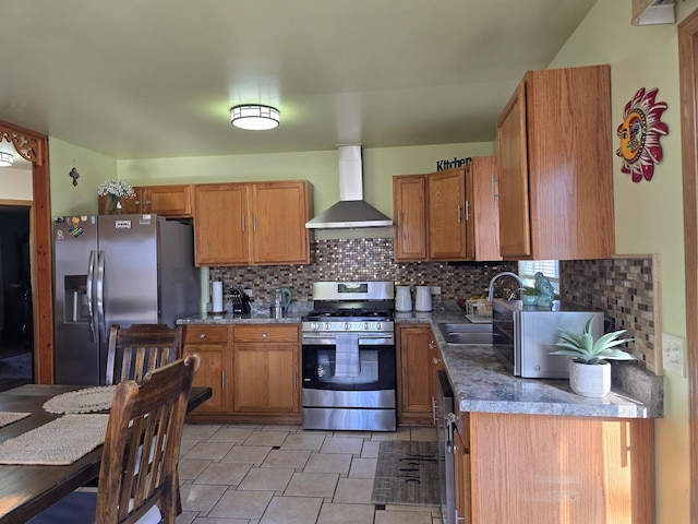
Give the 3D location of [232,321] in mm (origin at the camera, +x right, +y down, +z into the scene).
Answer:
(-1014, 519, 3762)

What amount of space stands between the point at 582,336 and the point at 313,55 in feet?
6.06

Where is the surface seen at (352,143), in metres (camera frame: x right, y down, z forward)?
(0.04, -1.11, 4.03)

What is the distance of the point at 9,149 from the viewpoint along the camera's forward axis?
12.7ft

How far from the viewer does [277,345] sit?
372 centimetres

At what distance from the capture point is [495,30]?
2055mm

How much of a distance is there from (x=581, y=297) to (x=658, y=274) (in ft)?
2.42

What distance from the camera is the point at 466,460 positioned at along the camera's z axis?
1588 mm

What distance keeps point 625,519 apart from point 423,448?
6.13ft

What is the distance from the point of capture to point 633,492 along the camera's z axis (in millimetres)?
1469

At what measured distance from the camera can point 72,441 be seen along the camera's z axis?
1474 millimetres

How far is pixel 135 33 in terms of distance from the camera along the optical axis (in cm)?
201

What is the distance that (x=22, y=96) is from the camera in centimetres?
276

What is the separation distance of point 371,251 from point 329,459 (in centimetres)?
191

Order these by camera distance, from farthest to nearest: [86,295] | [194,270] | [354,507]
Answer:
[194,270] → [86,295] → [354,507]

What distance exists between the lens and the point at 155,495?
1512 millimetres

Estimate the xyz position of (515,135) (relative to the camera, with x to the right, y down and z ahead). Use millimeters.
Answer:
(714, -541, 1851)

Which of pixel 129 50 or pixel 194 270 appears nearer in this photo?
pixel 129 50

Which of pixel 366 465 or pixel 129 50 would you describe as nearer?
pixel 129 50

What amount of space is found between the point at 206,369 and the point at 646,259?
338 centimetres

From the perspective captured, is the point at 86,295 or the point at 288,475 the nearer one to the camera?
the point at 288,475

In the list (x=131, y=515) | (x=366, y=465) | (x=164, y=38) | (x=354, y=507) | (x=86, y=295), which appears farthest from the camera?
(x=86, y=295)

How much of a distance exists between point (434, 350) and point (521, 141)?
194cm
